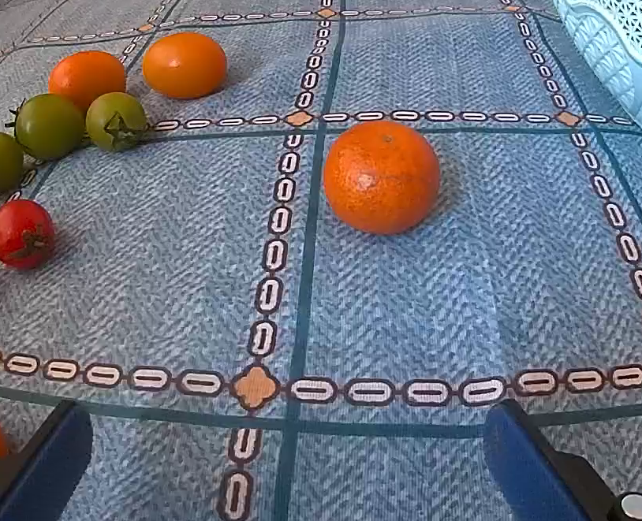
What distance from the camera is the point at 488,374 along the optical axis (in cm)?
12.7

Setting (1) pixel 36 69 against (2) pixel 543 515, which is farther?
(1) pixel 36 69

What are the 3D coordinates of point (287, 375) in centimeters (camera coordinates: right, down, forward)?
(-0.9, 3.2, 13.2)

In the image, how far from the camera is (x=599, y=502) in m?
0.066

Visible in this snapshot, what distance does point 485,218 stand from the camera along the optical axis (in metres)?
0.164

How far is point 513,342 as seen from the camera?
132 mm

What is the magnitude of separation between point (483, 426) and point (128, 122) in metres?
0.181

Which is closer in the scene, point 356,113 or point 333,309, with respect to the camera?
point 333,309

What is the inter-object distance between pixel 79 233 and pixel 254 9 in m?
0.215

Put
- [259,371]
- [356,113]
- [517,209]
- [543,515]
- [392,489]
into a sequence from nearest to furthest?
[543,515], [392,489], [259,371], [517,209], [356,113]

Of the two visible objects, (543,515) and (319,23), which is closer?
(543,515)

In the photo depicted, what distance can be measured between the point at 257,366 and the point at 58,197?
0.403ft

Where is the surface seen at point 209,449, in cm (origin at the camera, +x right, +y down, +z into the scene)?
(-2.9, 5.0, 11.8)

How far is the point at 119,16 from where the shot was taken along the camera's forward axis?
0.322 metres

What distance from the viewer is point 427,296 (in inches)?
5.77

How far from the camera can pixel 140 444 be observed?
11.9 cm

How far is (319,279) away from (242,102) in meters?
0.114

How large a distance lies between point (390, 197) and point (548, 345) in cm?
6.6

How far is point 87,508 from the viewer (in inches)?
4.16

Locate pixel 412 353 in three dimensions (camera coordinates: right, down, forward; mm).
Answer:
(26, 26, 135)

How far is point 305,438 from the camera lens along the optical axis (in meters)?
0.120

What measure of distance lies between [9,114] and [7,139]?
0.072 meters

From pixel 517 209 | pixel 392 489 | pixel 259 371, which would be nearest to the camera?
pixel 392 489
